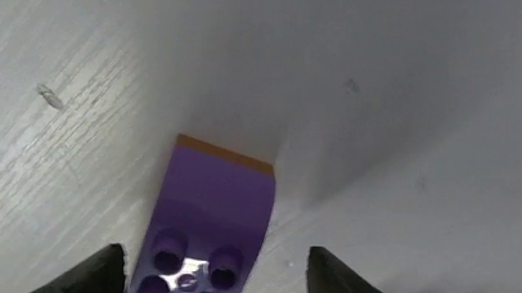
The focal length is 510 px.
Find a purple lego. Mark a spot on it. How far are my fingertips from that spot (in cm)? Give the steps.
Where the fingertips would meet: pixel (214, 258), depth ≈ 14.9 cm
Purple lego: pixel (215, 202), depth ≈ 13.9 cm
Forward = object depth − fingertip depth = 13.9 − 14.9 = -1.0 cm
Right of the fingertips ≈ 0.1 cm
Down from the fingertips ≈ -1.7 cm
Distance = √(forward² + right² + down²) = √((-1.0)² + 0.1² + (-1.7)²) = 2.0 cm
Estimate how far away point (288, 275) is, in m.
0.18
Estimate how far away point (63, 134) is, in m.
0.15
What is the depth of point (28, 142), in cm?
15.5
